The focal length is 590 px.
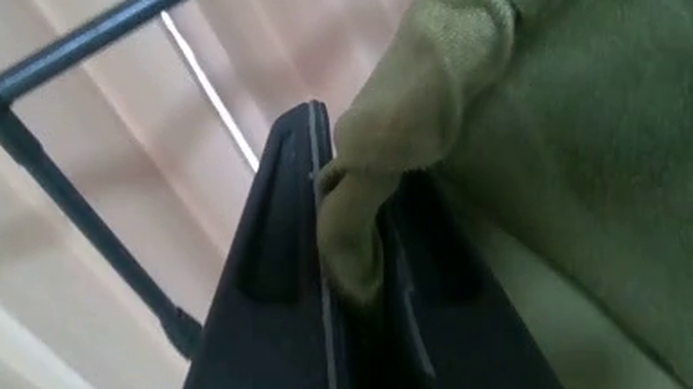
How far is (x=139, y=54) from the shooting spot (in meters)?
0.652

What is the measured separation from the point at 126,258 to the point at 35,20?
0.309 metres

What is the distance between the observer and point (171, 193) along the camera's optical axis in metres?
0.790

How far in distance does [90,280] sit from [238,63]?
377 mm

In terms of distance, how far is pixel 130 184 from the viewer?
0.746 metres

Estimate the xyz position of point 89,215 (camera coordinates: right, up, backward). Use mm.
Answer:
(-206, -17, -454)

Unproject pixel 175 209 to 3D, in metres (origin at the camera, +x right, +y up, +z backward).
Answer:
(-0.239, -0.021, -0.803)

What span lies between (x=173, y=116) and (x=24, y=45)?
187 mm

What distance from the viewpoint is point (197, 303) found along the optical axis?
34.83 inches

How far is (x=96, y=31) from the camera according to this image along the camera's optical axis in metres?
0.375

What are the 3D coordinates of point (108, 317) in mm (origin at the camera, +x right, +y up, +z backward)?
(-349, -180, -844)

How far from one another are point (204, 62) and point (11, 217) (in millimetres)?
316

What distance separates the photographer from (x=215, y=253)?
873 millimetres

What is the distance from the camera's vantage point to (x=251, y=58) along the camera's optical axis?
0.703 m

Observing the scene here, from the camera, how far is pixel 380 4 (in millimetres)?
738

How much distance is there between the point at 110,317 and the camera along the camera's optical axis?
2.774 feet
